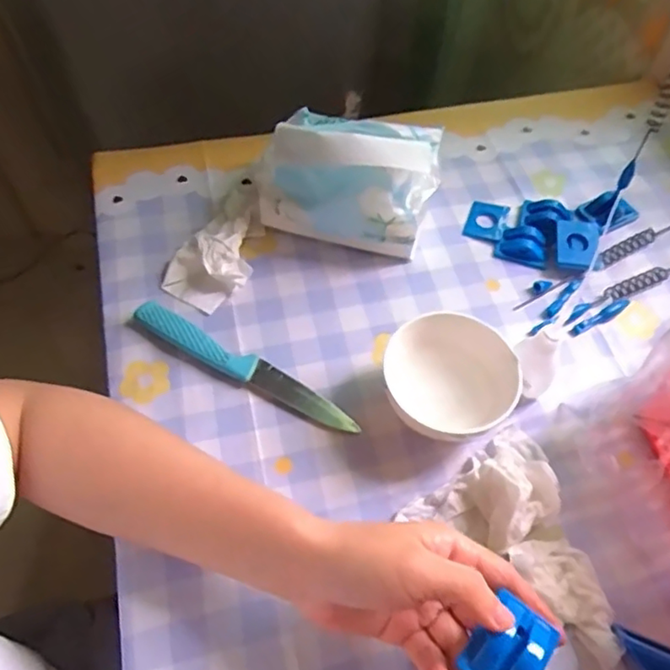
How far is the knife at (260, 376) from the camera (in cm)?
42.8
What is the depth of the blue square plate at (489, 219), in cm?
51.5
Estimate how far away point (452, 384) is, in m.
0.388
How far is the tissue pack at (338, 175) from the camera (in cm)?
48.9
